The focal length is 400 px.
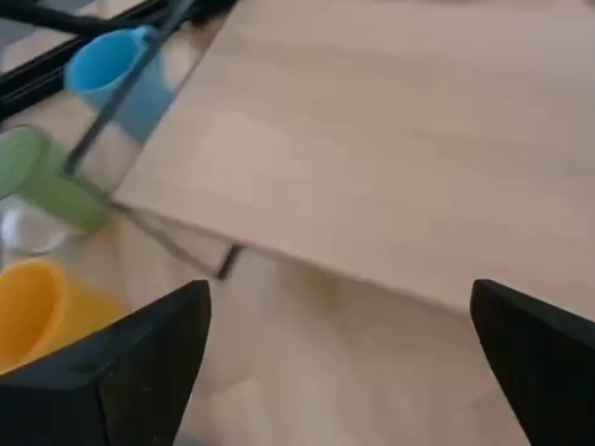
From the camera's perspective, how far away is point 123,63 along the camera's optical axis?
45.4 cm

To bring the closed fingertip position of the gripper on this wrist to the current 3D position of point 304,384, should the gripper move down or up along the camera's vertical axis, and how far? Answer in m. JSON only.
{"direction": "down", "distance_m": 0.108}

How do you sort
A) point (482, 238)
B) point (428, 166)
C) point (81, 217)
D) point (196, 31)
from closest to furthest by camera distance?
point (482, 238)
point (428, 166)
point (81, 217)
point (196, 31)

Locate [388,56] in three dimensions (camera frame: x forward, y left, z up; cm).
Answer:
(25.0, -5.7, 10.4)

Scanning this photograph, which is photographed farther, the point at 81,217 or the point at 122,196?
the point at 81,217

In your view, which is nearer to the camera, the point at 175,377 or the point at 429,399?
the point at 175,377

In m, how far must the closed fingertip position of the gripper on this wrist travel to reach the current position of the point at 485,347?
0.037

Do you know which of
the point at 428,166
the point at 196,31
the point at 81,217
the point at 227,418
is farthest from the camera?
the point at 196,31

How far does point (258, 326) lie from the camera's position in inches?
13.63

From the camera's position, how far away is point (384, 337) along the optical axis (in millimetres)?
315

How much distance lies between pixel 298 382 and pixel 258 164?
0.590 feet

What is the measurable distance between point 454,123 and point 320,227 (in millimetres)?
93

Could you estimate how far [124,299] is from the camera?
0.394 metres

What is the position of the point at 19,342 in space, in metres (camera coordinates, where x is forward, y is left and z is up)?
(0.335, 0.230, -0.099)

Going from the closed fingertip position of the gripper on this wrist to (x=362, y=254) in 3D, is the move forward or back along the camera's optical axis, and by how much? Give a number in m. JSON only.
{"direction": "forward", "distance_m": 0.089}

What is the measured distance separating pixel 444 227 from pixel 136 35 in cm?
39.3

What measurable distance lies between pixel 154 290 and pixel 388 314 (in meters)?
0.221

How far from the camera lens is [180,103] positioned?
28.1 centimetres

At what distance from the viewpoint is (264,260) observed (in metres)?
0.372

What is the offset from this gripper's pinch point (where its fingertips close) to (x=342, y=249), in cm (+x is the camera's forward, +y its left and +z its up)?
(9.4, -1.0, 0.6)

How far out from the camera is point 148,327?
0.249 feet

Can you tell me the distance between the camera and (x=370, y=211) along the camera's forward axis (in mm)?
208

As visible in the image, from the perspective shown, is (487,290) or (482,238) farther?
(482,238)

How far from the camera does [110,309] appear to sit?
1.157 ft

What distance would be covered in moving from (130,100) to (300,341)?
11.75 inches

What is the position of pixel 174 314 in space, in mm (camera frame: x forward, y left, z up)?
(83, 25, -19)
